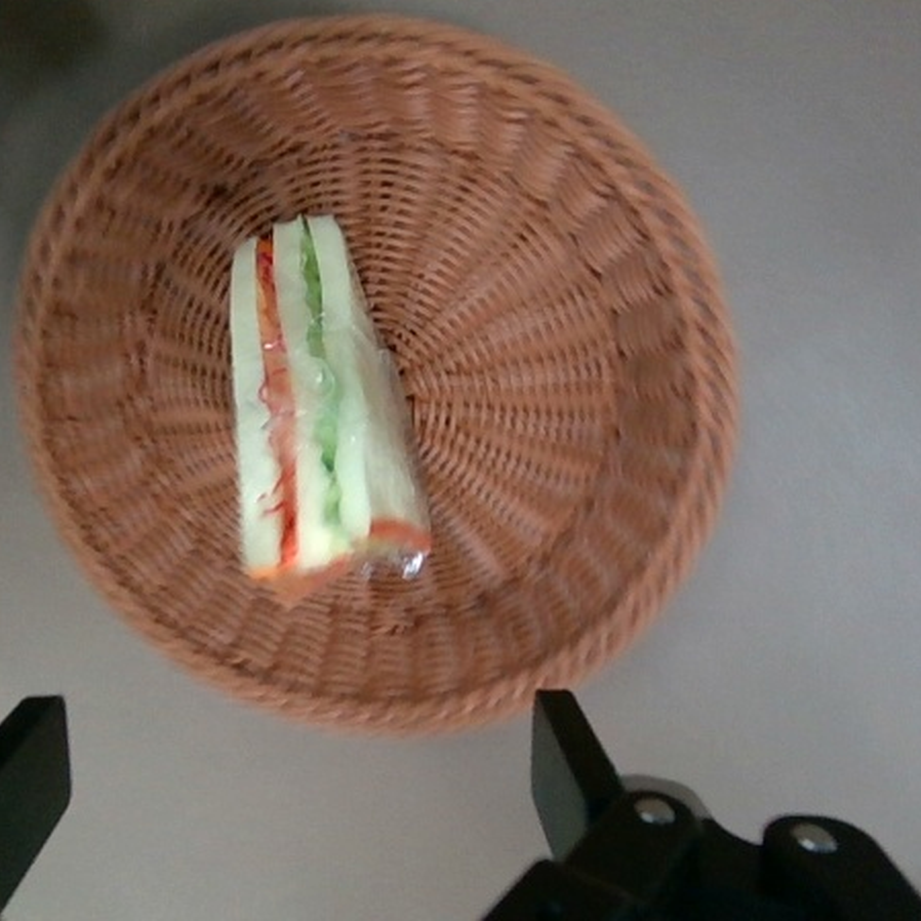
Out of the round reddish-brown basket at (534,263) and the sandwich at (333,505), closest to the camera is the sandwich.
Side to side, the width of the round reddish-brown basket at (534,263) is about 28 centimeters.
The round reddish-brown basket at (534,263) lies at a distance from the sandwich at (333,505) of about 14 centimeters.
